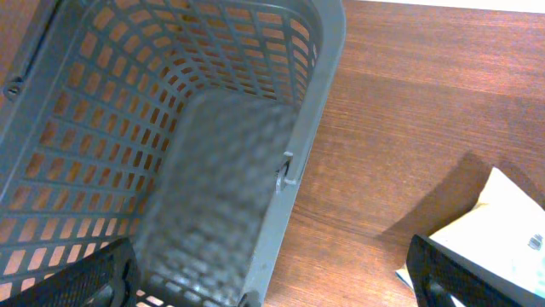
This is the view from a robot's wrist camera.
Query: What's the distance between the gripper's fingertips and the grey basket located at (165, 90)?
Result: Around 0.428m, I'd say.
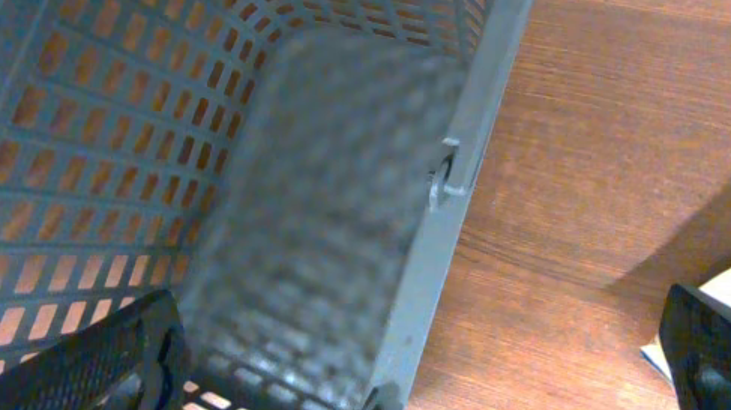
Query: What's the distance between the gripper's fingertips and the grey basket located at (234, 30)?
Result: Around 0.425m, I'd say.
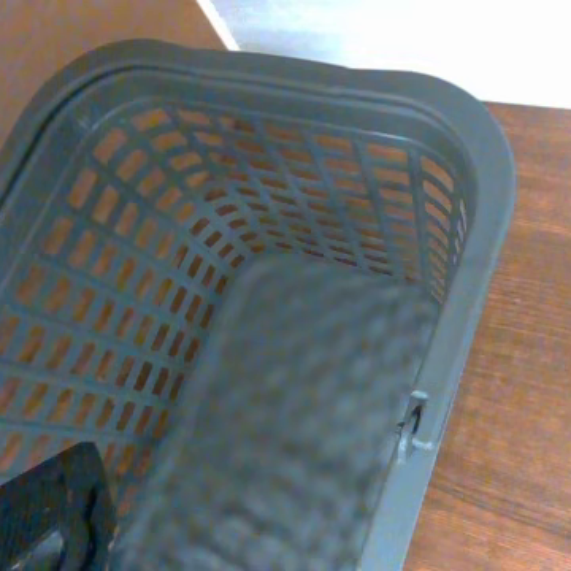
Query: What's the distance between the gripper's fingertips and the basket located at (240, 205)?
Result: Around 0.398m, I'd say.
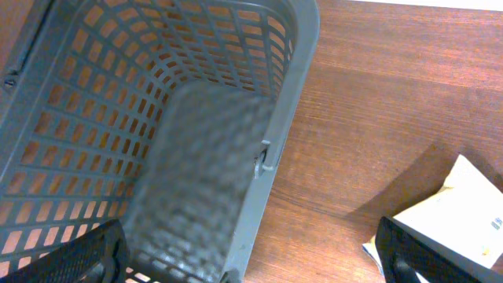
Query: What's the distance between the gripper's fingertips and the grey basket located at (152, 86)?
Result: Around 0.423m, I'd say.
